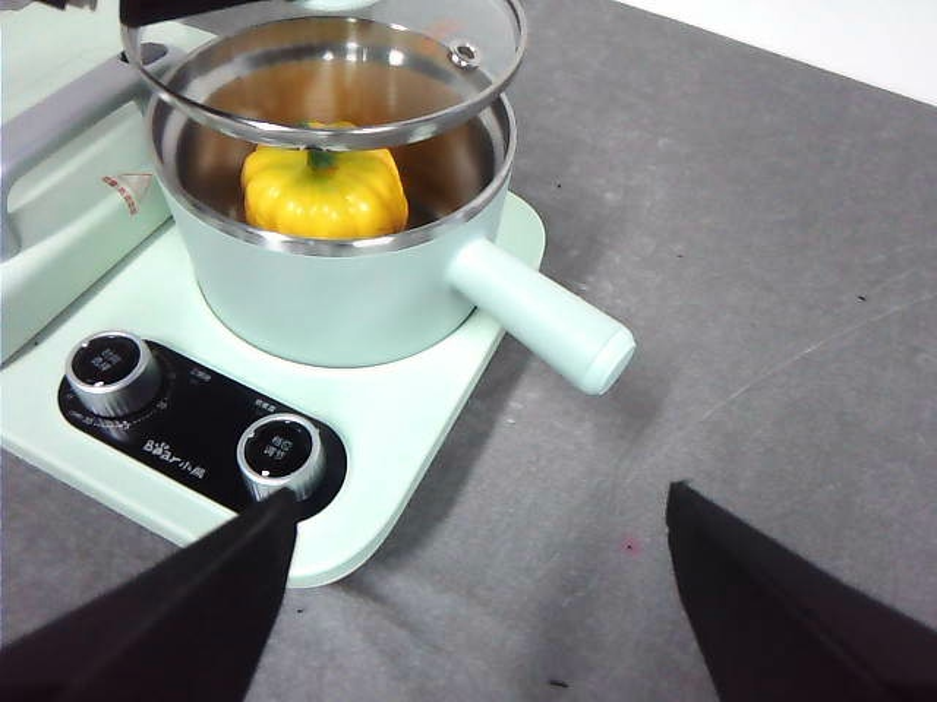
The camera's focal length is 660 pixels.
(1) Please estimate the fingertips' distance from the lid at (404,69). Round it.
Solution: Looks like 0.28 m.
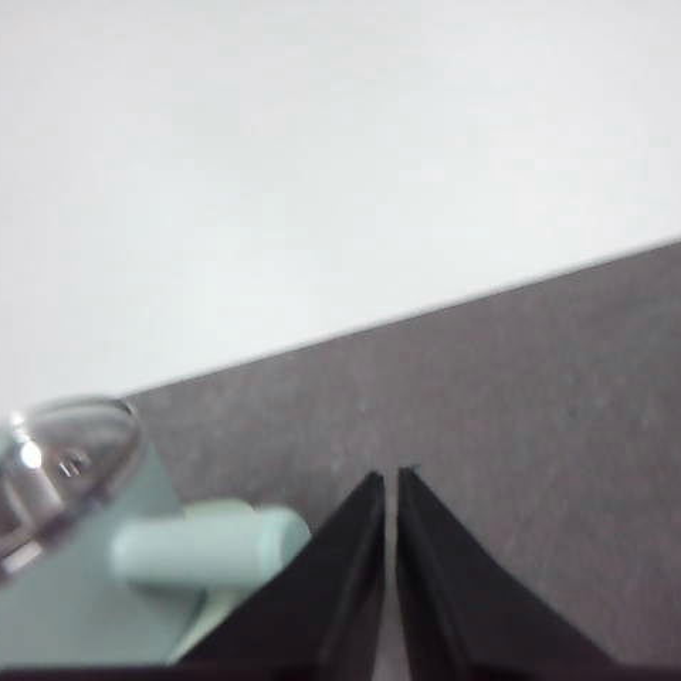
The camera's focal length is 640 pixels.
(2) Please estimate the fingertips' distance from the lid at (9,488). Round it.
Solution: Looks like 0.23 m.
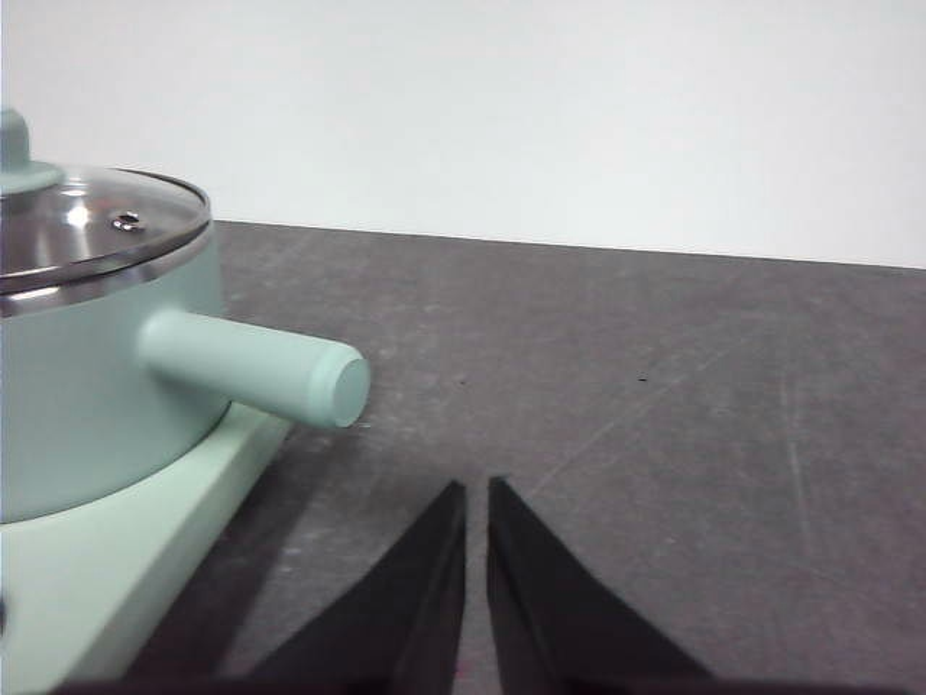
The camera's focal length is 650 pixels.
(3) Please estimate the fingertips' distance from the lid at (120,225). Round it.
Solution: Looks like 0.20 m.
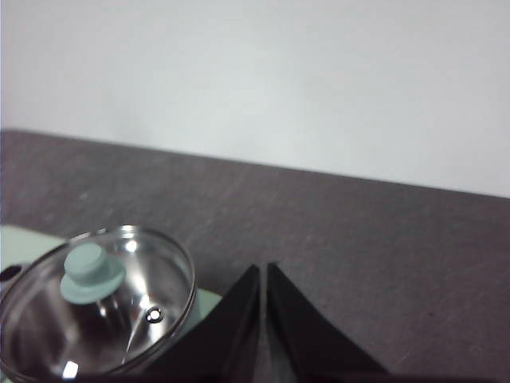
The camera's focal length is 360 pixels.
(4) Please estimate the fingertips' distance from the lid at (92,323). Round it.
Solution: Looks like 0.29 m.
